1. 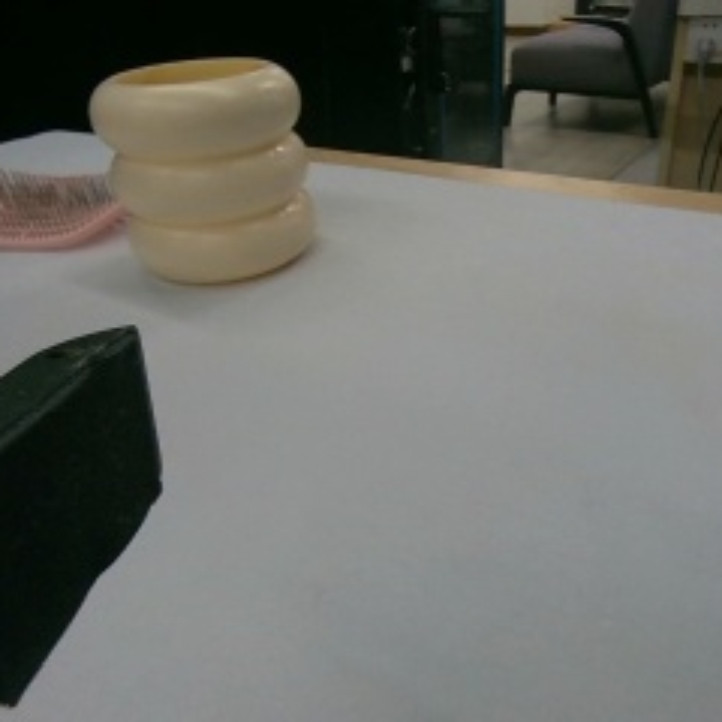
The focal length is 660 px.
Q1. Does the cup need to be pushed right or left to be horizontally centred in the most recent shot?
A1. Right.

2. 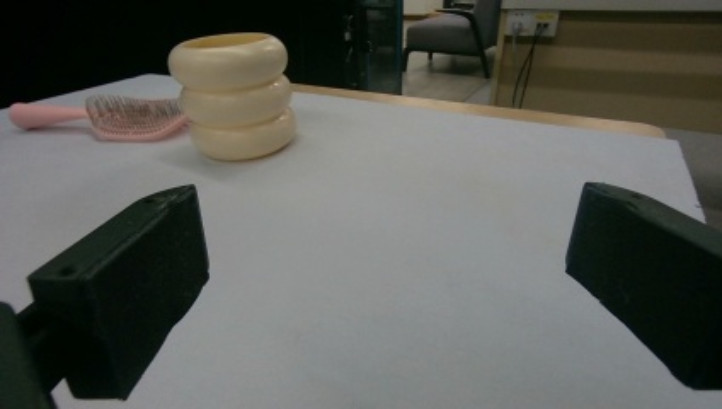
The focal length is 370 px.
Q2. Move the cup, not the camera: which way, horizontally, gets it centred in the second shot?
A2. Right.

